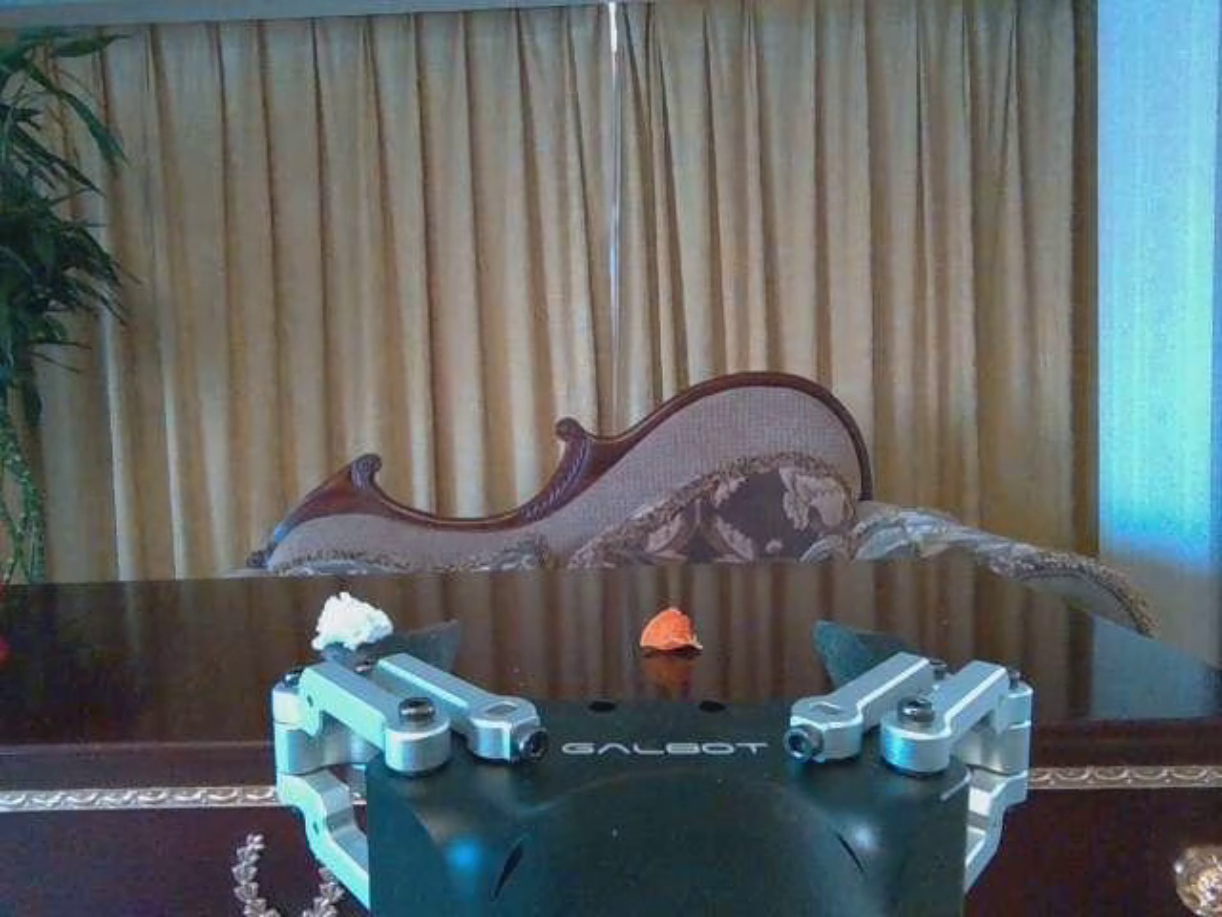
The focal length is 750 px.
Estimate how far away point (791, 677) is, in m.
0.51
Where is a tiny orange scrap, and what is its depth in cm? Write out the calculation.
Position in the image: (669, 631)
Edges: (644, 629), (692, 629)
Span in pixels = 692 - 644 = 48 px
Actual span ≈ 3.6 cm
Depth = focal length × actual span / span in pixels = 750 × 3.6 / 48 = 56.2 cm
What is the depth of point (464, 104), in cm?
249.6
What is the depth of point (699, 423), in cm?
200.6
